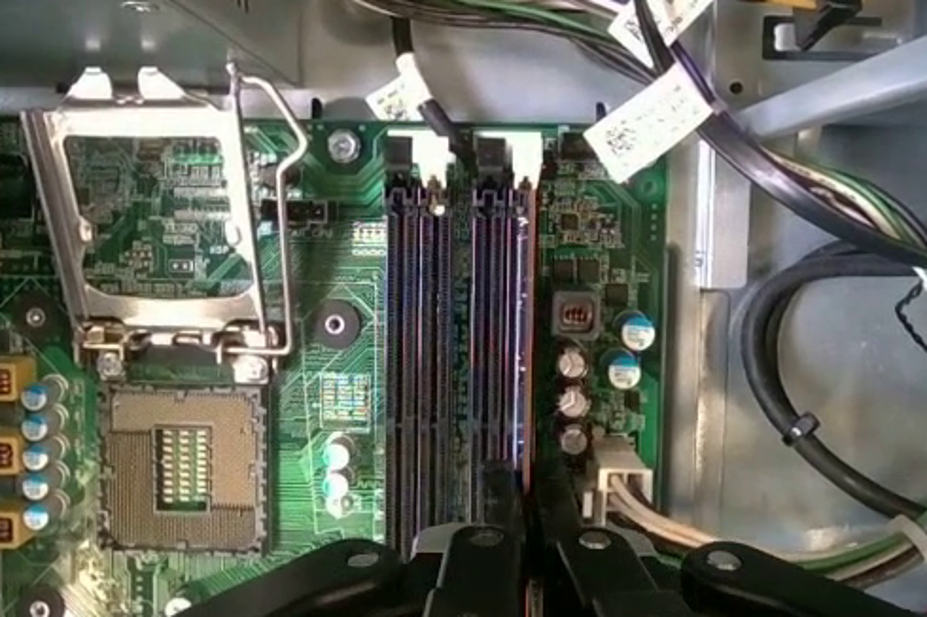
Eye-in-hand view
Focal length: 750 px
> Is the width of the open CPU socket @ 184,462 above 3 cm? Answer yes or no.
Yes.
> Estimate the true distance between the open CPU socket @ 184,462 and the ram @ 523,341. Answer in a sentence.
A straight line from the open CPU socket @ 184,462 to the ram @ 523,341 would be 9 cm long.
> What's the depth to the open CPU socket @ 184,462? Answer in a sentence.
Seen from the camera, the open CPU socket @ 184,462 lies at a depth of 19 cm.
